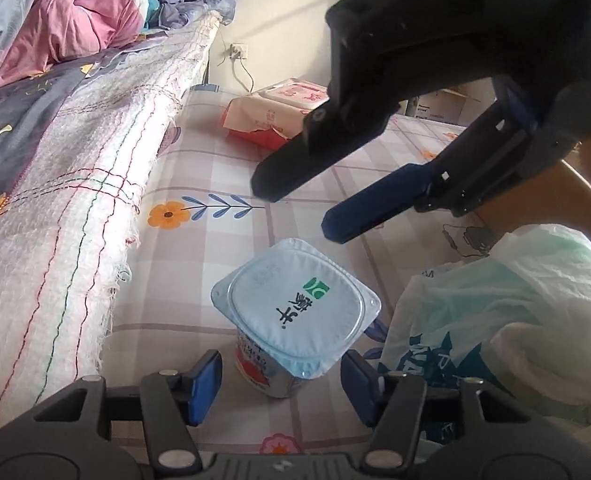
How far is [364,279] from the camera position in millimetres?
263

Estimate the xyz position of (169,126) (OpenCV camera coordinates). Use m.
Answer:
(-0.151, -0.141, 0.395)

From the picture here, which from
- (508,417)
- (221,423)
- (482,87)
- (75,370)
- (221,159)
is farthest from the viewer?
(482,87)

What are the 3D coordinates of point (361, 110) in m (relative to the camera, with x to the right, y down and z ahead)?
(0.017, -0.033, 0.084)

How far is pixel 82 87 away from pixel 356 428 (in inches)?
22.88

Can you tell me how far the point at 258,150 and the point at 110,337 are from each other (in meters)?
0.274

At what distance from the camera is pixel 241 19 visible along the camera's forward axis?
5.015 feet

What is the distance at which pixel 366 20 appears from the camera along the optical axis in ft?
0.217

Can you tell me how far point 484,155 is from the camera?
11.5 cm

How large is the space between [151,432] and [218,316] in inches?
6.00

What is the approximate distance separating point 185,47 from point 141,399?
0.813m

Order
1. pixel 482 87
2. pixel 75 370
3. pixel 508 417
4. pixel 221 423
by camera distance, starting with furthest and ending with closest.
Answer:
pixel 482 87
pixel 221 423
pixel 75 370
pixel 508 417

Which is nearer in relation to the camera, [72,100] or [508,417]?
[508,417]

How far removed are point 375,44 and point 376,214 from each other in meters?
0.084

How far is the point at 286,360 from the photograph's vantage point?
0.412ft

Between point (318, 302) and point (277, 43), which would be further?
point (277, 43)

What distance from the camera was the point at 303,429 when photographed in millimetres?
169

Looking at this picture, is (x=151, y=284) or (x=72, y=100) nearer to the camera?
(x=151, y=284)

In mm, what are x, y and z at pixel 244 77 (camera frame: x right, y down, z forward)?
(-267, -893, 1755)

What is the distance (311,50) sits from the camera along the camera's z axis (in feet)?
5.585

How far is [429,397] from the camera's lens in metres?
0.082

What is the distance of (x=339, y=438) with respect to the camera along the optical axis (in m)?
0.167

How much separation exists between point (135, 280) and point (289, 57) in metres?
1.812
